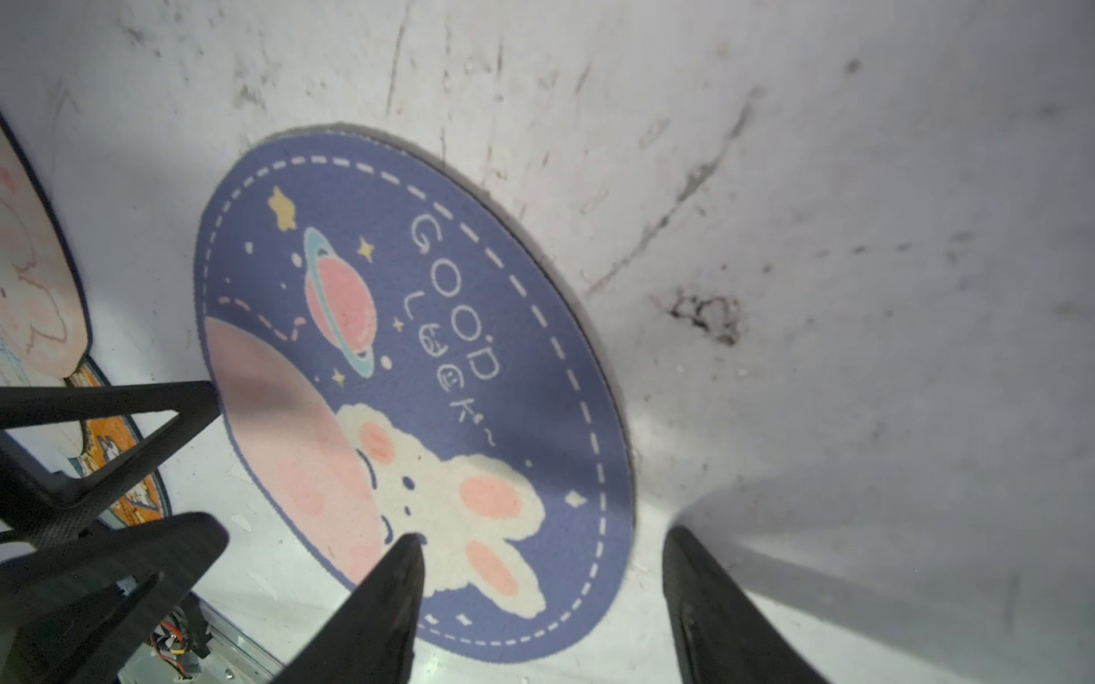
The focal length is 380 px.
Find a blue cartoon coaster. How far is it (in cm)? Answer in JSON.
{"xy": [420, 409], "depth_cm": 11.7}
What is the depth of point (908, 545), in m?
0.07
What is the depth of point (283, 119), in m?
0.10
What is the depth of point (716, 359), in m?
0.08
